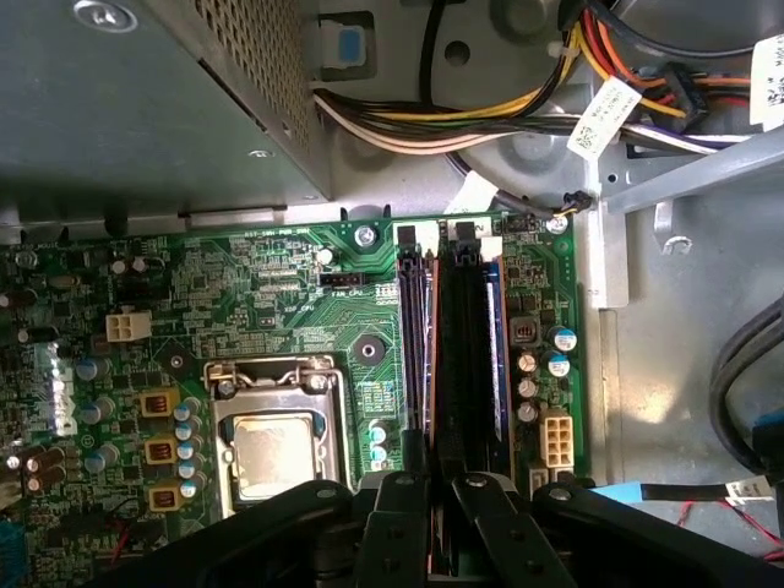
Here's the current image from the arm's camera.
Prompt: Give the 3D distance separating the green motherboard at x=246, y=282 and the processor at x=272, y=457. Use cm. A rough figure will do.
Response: 7 cm

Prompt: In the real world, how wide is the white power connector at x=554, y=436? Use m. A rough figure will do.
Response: 0.01 m

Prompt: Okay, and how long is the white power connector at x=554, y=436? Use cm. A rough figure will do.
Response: 2 cm

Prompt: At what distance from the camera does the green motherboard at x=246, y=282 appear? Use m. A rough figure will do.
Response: 0.19 m

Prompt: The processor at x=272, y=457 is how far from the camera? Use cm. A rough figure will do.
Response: 18 cm

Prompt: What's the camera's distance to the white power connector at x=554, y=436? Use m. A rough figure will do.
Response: 0.18 m

